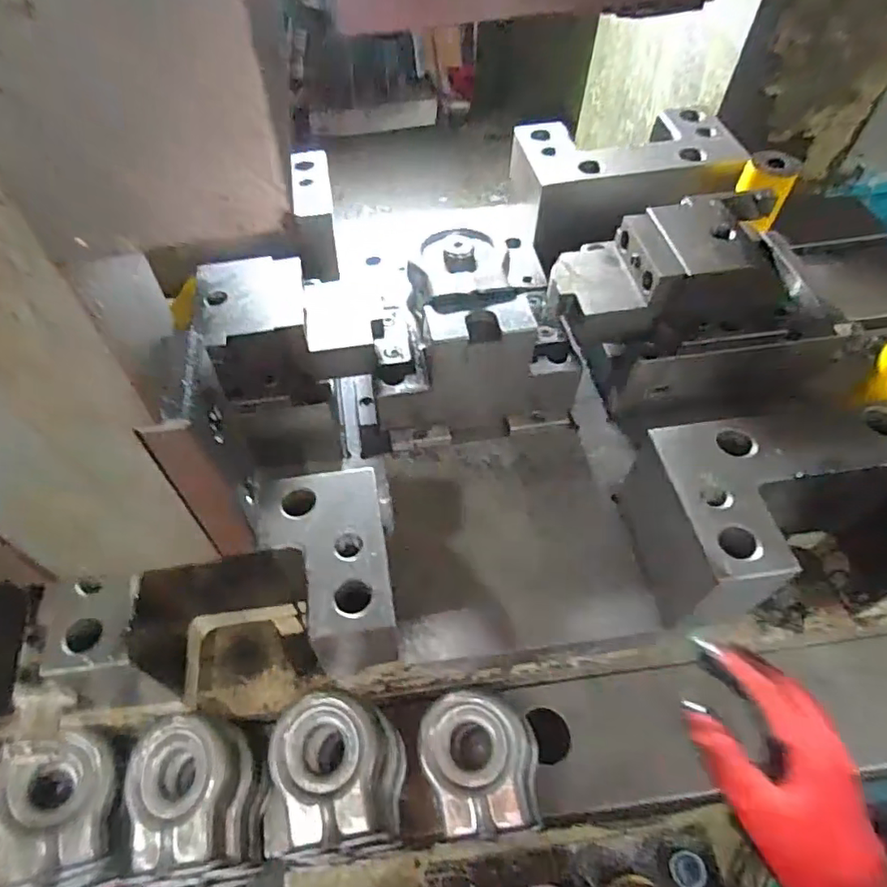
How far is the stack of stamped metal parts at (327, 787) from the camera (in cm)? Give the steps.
Opposite edges: (324, 691), (324, 857)
True size ≈ 14.2 cm
Apparent size = 857 - 691 = 166 px
Focal length ≈ 580 px
Distance = focal length · true size / apparent size = 580 · 14.2 / 166 = 49.6 cm
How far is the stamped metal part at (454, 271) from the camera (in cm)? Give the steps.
Opposite edges: (405, 271), (506, 272)
True size ≈ 9.6 cm
Apparent size = √((506 - 405)² + (272 - 271)²) = 101 px
Distance = focal length · true size / apparent size = 580 · 9.6 / 101 = 55.1 cm
